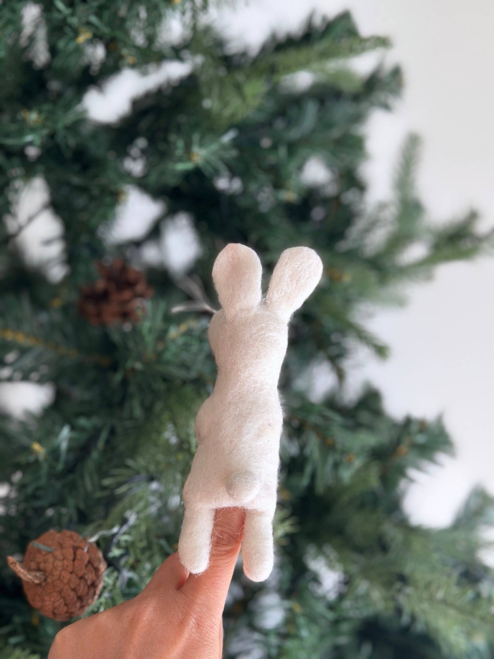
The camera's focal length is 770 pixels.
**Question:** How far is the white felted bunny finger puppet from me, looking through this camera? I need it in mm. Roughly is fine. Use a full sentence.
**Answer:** The camera is separated from the white felted bunny finger puppet by 266 mm.

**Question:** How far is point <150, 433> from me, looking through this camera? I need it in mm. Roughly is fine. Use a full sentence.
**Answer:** The camera is separated from point <150, 433> by 355 mm.

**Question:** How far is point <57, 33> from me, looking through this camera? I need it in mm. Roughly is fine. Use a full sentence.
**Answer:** The camera is separated from point <57, 33> by 358 mm.

